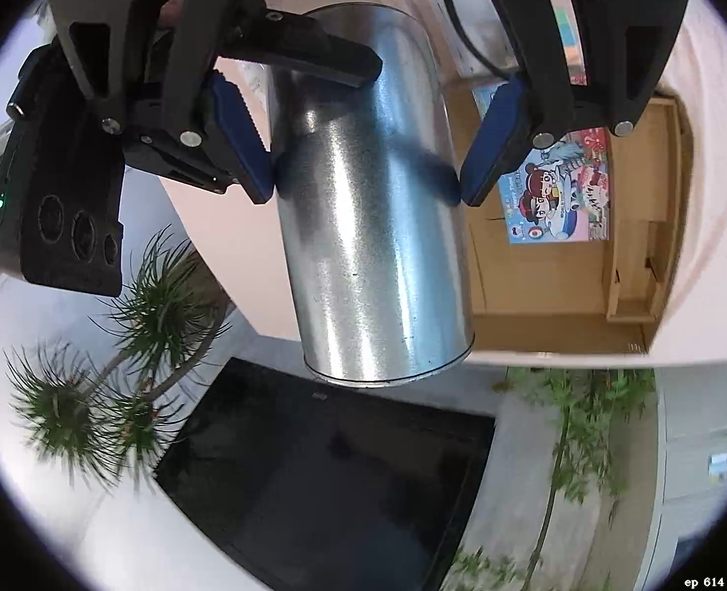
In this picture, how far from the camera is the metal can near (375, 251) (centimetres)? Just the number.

9.7

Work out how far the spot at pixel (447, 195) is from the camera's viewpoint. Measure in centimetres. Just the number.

10.3

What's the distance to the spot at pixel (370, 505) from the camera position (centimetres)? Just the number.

61.2

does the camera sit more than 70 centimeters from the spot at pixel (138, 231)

yes

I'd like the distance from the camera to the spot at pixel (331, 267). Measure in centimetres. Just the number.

10.2

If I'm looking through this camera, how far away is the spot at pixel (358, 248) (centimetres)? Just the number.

9.7

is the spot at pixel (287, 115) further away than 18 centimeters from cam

no

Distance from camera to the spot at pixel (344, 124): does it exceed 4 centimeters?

yes

